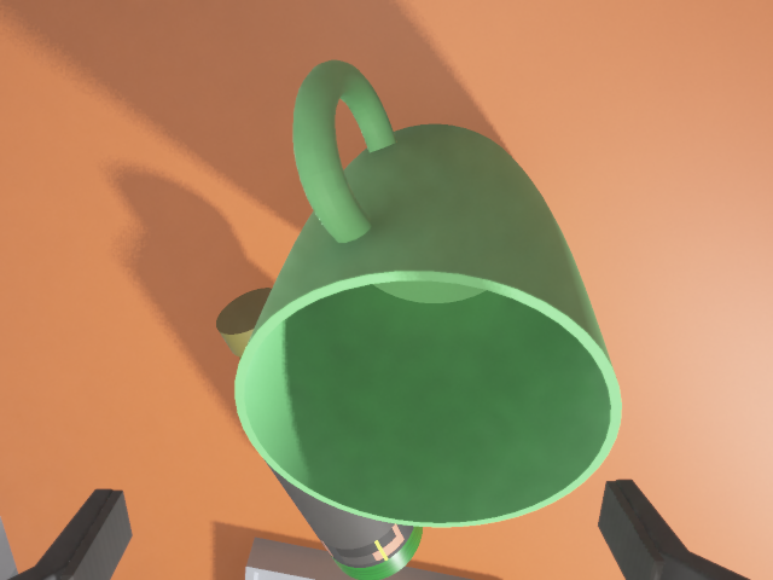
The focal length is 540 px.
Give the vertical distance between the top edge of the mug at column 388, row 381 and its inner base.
around 101mm
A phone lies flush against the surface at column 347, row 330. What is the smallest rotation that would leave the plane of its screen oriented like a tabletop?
around 85 deg
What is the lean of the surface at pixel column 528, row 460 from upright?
around 0 deg
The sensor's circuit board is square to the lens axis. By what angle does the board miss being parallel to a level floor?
around 38 deg
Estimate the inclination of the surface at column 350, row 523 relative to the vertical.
around 74 deg
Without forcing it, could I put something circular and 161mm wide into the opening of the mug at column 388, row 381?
no
